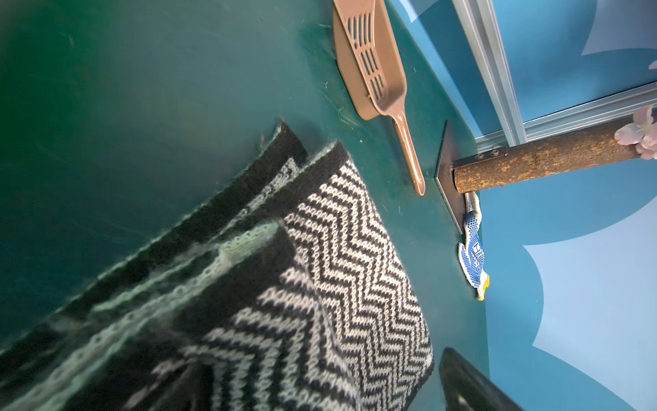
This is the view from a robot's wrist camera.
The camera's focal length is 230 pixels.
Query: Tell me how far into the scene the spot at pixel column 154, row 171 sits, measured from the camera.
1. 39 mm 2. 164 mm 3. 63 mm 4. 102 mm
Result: 4
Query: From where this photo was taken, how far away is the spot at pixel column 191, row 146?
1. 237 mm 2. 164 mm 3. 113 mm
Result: 3
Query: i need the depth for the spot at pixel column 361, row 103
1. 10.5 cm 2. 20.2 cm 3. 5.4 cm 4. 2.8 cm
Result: 2
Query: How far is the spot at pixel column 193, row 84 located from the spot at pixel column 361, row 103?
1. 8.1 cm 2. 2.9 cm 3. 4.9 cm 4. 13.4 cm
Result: 4
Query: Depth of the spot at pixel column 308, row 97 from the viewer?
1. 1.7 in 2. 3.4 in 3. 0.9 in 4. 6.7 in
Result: 4
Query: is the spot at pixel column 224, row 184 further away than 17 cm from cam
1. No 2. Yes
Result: 1
